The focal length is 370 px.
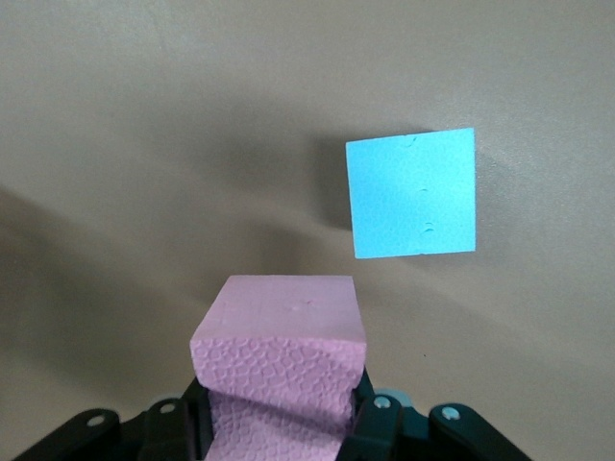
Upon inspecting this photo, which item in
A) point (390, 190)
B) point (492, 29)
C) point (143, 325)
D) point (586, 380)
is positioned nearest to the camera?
point (390, 190)

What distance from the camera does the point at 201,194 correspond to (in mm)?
260

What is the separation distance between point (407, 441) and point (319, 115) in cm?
18.8

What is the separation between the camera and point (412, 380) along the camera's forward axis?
26.4 centimetres

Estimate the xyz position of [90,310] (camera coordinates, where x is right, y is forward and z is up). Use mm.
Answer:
(-176, 297, -63)

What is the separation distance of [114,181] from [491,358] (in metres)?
0.293

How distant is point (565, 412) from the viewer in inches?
9.87

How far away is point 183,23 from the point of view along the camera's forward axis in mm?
237

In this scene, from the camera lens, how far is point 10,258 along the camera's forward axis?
0.983ft

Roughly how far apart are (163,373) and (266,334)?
0.729 ft

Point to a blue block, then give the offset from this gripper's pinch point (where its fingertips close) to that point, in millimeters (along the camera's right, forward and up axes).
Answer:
[410,193], offset (59, 12, 78)

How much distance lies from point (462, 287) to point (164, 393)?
0.808 feet

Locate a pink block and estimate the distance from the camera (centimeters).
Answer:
(280, 330), 12.2 centimeters

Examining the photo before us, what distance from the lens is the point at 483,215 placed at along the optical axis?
232mm

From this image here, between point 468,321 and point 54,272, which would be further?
point 54,272

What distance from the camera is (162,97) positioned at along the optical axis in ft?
0.820

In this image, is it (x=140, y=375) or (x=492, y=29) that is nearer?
(x=492, y=29)

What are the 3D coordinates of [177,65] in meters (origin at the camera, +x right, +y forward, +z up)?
(-0.087, 0.244, 0.110)

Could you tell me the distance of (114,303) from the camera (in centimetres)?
29.2
